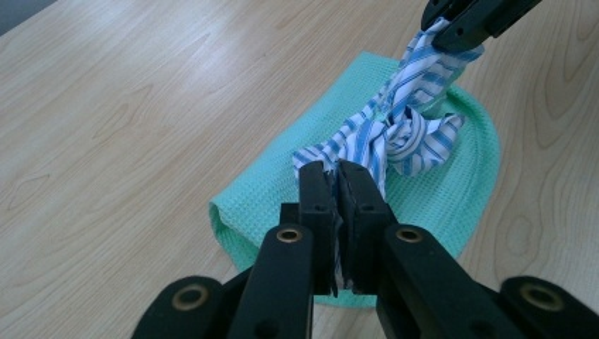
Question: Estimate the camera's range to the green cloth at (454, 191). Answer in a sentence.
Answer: The green cloth at (454, 191) lies at roughly 0.184 m from the camera.

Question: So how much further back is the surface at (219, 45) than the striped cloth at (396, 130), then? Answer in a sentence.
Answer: The distance from the camera to the surface at (219, 45) exceeds that to the striped cloth at (396, 130) by 0.138 m.

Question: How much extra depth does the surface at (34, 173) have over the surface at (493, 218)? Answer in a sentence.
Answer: The camera's distance to the surface at (34, 173) is greater than its distance to the surface at (493, 218) by 0.039 m.

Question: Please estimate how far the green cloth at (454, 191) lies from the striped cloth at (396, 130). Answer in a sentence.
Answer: From the green cloth at (454, 191) to the striped cloth at (396, 130) it is 0.081 m.

